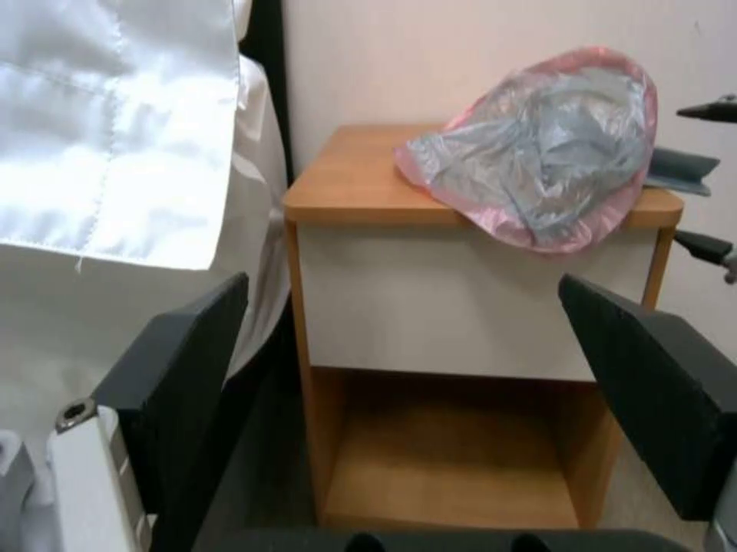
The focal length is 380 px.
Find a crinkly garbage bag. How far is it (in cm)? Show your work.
Pixel: (543, 162)
Opposite edges: (465, 216), (655, 93)
Size in the image = sqrt((655 - 465)**2 + (216 - 93)**2) = 226 px
Physical size ~ 20.8 cm
Distance from the camera = focal length * physical size / size in the image = 380 * 20.8 / 226 = 35.0 cm
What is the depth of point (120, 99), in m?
0.132
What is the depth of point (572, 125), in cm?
37.4
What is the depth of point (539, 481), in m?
0.586
